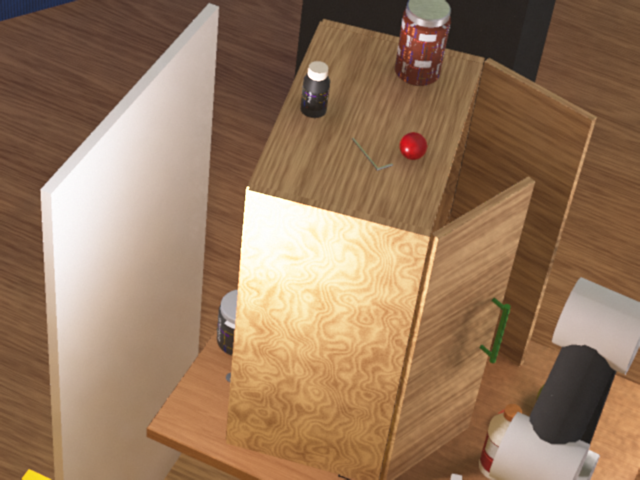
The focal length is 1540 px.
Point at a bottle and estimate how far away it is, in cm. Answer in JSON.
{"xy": [315, 90], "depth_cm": 237.4}
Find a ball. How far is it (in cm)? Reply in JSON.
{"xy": [413, 146], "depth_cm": 233.8}
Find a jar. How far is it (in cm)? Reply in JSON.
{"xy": [422, 41], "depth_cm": 242.1}
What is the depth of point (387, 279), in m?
2.340
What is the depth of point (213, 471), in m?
3.648
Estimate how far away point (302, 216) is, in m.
2.295
